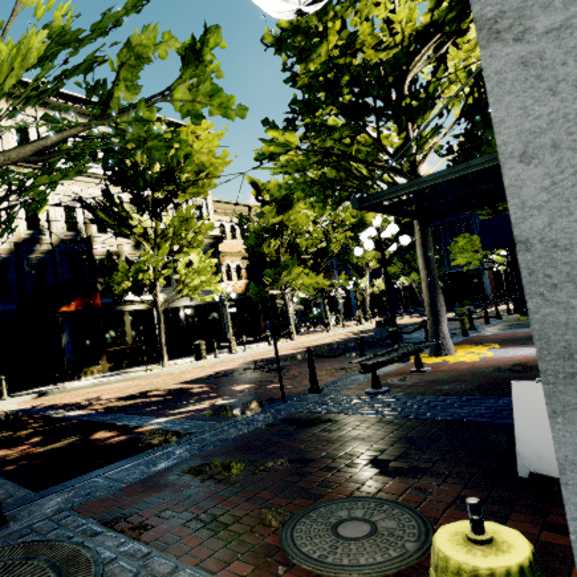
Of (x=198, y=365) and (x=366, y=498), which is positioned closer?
(x=366, y=498)

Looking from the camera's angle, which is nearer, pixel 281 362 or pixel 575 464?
pixel 575 464

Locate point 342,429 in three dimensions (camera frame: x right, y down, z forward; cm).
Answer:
(69, 188, 574)

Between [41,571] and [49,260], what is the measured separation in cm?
1900

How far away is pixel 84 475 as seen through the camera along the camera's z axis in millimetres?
4940

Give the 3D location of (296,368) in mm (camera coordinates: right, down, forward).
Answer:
(178, 2560, 13647)

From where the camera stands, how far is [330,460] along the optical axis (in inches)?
181

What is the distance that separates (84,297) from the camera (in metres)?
16.0

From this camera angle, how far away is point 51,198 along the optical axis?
1933cm

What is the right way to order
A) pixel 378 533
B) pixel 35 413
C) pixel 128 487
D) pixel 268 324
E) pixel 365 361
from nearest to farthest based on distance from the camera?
pixel 378 533
pixel 128 487
pixel 365 361
pixel 35 413
pixel 268 324

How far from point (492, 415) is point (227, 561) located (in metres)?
3.89

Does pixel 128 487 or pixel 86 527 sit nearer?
pixel 86 527

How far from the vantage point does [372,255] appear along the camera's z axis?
33869 mm

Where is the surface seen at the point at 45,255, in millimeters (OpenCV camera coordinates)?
(-11444, -1545, 18900)

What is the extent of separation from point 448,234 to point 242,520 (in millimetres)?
49765

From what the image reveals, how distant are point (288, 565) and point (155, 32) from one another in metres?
3.92

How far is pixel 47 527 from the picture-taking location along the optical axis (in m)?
3.64

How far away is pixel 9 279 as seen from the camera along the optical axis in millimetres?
17489

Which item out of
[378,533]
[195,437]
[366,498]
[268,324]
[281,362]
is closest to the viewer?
[378,533]

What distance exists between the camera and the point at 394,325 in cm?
1084

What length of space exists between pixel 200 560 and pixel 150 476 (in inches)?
81.7

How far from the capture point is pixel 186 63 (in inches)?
133

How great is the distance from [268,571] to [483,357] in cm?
852
